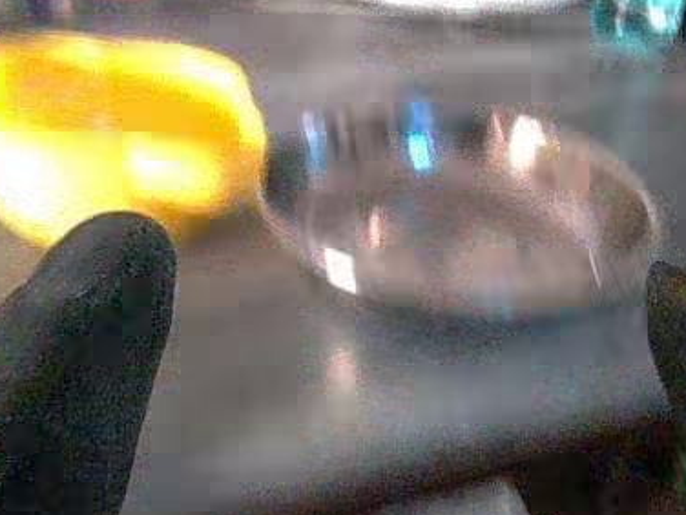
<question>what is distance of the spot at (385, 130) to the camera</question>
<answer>The spot at (385, 130) sits about 33.3 cm away.</answer>
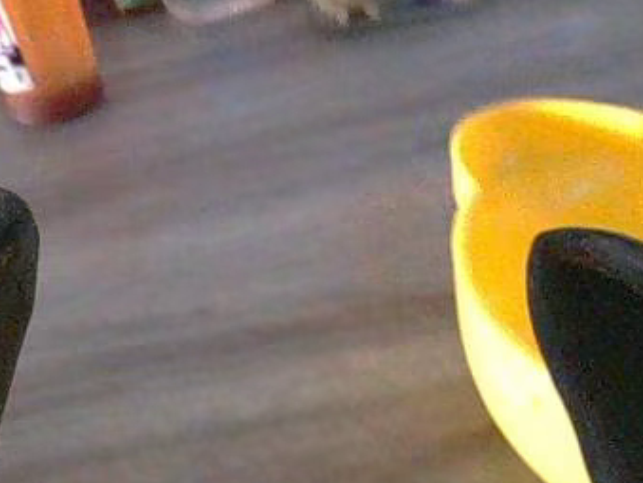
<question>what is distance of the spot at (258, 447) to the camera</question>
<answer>The spot at (258, 447) sits about 19.7 cm away.</answer>
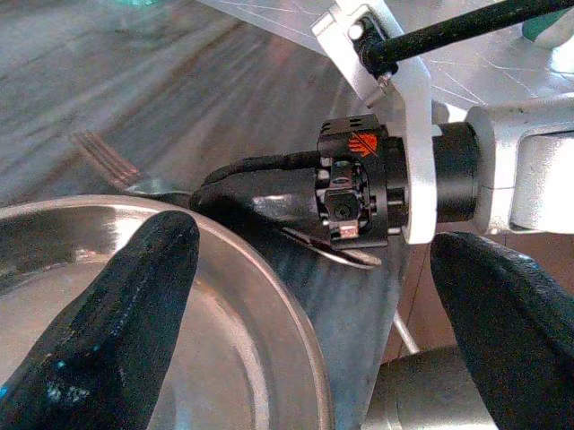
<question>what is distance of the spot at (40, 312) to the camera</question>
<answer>The spot at (40, 312) sits about 13.7 cm away.</answer>
